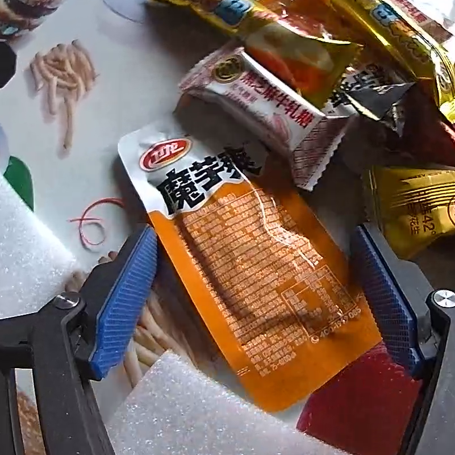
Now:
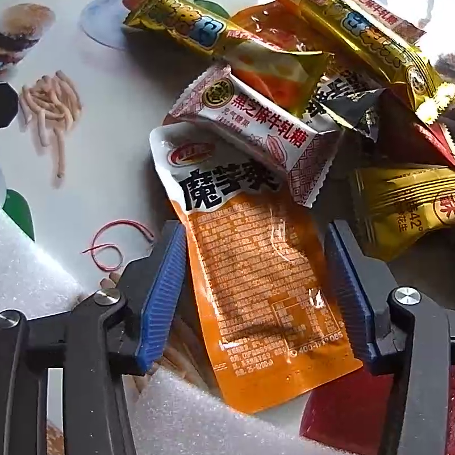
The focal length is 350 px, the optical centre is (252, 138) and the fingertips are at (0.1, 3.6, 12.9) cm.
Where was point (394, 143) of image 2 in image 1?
[419, 141]
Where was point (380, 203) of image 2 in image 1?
[393, 203]
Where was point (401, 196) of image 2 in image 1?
[415, 197]
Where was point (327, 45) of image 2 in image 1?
[355, 36]
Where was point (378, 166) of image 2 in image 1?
[397, 163]
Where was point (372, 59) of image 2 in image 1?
[399, 53]
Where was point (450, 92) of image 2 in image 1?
out of view
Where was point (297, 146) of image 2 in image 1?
[302, 126]
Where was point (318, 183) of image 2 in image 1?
[321, 167]
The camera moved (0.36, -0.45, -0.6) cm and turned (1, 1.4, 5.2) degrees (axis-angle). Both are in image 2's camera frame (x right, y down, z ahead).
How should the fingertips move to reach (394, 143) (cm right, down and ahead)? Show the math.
Same point in image 1: (419, 141)
Lens distortion: too large to triangulate
Depth ≈ 12.9 cm
Right of the camera ≈ 5.5 cm
Down from the camera ≈ 0.2 cm
From the fingertips = (right, down, depth) - fingertips = (5.5, 0.2, 12.9) - (0.1, 3.6, 12.9) = (5.4, -3.4, 0.0) cm
Would closing now pinch that exact spot? no
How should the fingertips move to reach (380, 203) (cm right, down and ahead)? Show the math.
Same point in image 1: (393, 203)
Lens distortion: too large to triangulate
Depth ≈ 12.2 cm
Right of the camera ≈ 4.7 cm
Down from the camera ≈ 2.4 cm
From the fingertips = (right, down, depth) - fingertips = (4.7, 2.4, 12.2) - (0.1, 3.6, 12.9) = (4.6, -1.2, -0.7) cm
Would closing now pinch that exact spot? maybe
